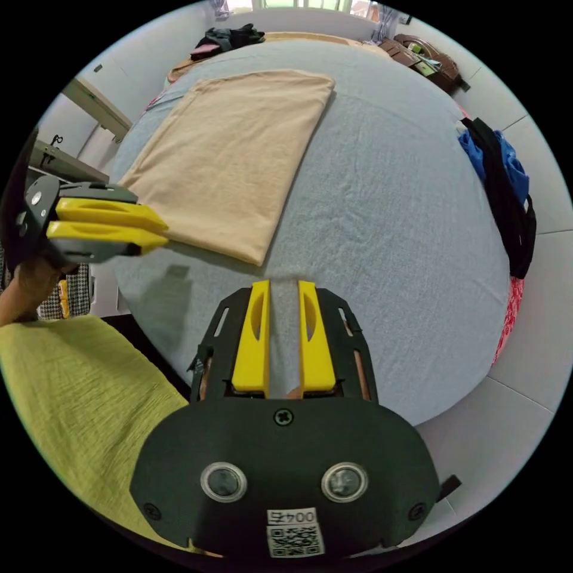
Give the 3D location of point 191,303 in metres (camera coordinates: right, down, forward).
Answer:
(-0.145, 0.018, 0.226)

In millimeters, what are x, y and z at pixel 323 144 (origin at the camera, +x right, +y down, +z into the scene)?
(61, -248, 213)

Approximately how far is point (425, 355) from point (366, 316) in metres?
0.156

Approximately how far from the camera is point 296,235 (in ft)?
0.722

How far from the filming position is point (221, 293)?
0.738ft

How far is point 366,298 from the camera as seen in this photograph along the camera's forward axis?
22.3 cm

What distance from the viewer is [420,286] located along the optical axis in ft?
0.727

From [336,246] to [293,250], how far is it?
0.201ft

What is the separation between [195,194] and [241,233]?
10.0 cm

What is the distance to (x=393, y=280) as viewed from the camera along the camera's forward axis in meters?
0.222

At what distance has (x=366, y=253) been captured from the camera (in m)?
0.221

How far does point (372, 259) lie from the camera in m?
0.221

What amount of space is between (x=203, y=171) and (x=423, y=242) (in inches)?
14.59

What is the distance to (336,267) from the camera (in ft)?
0.728

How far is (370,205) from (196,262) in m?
0.276

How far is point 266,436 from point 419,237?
319mm

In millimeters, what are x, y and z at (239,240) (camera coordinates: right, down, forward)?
(-61, -64, 203)

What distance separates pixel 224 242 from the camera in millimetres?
201
